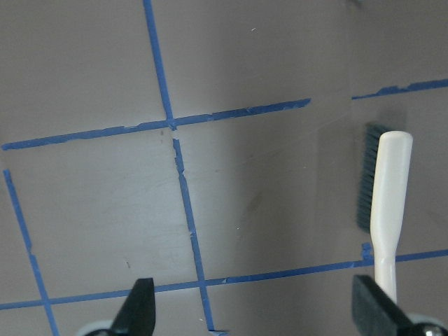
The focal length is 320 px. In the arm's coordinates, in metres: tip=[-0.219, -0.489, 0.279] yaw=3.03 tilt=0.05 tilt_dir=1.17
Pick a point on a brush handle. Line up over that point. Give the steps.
Brush handle: at (395, 143)
Going straight down, the gripper lands at: (239, 176)
Gap right in the image ≈ 0.180 m
Gap up in the image ≈ 0.046 m
Image right, in the arm's axes = (cos(yaw), sin(yaw)) = (cos(3.03), sin(3.03)) = (-0.994, 0.111)
Image up, in the arm's axes = (-sin(yaw), cos(yaw)) = (-0.111, -0.994)
Move = gap right × image right + gap up × image up = 0.180 × (-0.994, 0.111) + 0.046 × (-0.111, -0.994) = (-0.184, -0.026) m
New position = tip + move = (-0.219, -0.489) + (-0.184, -0.026) = (-0.403, -0.515) m
Length of the move = √((-0.184)² + (-0.026)²) = 0.186 m
Lined up already (within 0.02 m)? 0.186 ≥ 0.02, so no
